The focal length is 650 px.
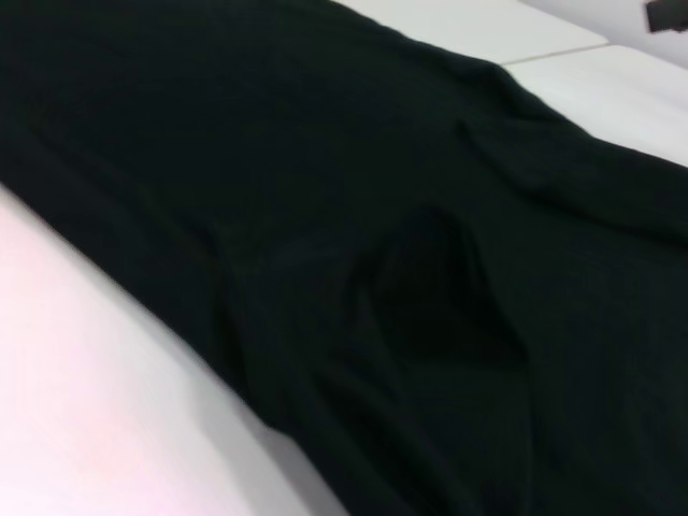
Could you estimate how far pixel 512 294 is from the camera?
34.2 centimetres

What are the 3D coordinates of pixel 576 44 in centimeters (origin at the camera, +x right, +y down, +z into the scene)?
(29.9, -27.1, 82.5)

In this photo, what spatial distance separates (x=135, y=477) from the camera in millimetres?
221

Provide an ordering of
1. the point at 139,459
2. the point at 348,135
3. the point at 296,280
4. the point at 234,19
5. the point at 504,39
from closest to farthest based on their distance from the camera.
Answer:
the point at 139,459 < the point at 296,280 < the point at 348,135 < the point at 234,19 < the point at 504,39

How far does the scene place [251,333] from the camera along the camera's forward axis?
0.899 feet

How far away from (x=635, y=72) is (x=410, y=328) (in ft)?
2.043

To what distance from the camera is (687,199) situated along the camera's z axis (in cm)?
47.8

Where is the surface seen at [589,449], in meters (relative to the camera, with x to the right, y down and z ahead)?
(0.101, 0.075, 0.265)

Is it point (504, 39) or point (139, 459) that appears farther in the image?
point (504, 39)

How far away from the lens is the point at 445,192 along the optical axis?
423 mm

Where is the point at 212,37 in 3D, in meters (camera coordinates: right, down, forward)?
(-0.107, -0.194, 0.569)

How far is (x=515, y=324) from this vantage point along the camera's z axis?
321 mm

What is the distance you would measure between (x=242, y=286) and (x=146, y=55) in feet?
0.960

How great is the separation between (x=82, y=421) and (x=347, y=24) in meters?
0.541

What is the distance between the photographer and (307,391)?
0.829 ft

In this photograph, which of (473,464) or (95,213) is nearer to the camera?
(473,464)

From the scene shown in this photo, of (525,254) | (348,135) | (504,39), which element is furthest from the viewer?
(504,39)

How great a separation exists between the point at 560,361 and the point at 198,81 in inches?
13.04

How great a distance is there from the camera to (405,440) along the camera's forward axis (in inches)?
9.57

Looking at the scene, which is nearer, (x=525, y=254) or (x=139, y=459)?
(x=139, y=459)

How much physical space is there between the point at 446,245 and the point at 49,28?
1.190 ft

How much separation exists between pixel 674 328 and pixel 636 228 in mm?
102

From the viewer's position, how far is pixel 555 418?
0.901 ft
